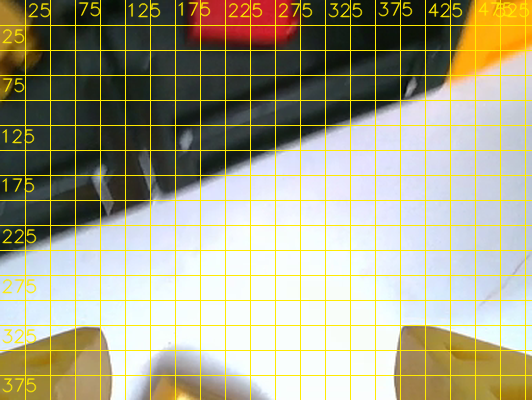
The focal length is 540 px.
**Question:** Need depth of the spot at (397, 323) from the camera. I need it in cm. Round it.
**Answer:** Roughly 25 cm.

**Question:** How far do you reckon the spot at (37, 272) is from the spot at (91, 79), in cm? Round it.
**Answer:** Roughly 10 cm.

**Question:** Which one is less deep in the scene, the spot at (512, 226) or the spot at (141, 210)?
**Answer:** The spot at (141, 210).

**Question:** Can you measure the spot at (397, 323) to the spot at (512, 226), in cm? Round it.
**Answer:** Roughly 7 cm.

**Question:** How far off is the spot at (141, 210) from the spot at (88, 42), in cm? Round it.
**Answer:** Roughly 9 cm.

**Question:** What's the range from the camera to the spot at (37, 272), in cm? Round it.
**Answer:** Roughly 21 cm.

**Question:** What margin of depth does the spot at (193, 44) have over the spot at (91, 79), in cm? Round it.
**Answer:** Roughly 8 cm.

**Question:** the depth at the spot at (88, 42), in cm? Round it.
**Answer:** Roughly 13 cm.

